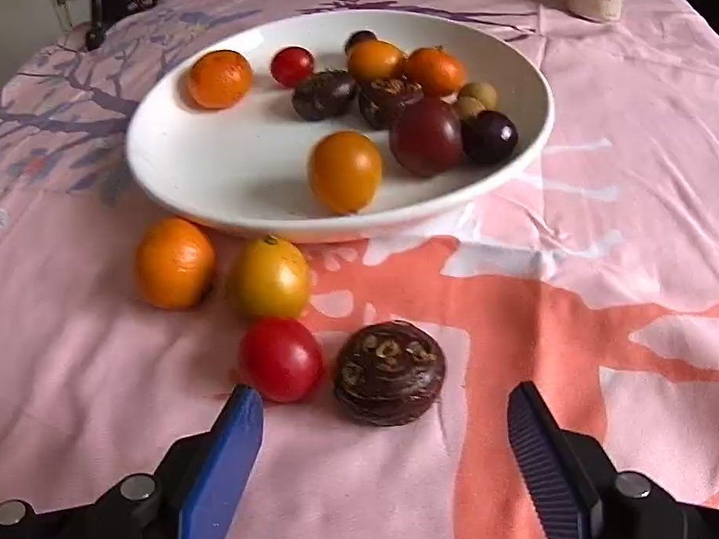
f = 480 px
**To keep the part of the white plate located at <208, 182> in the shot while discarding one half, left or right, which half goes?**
right

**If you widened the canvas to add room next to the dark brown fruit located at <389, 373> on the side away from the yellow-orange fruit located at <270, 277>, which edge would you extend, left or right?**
right

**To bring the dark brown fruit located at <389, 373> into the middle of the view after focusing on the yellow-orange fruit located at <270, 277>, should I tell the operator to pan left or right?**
right

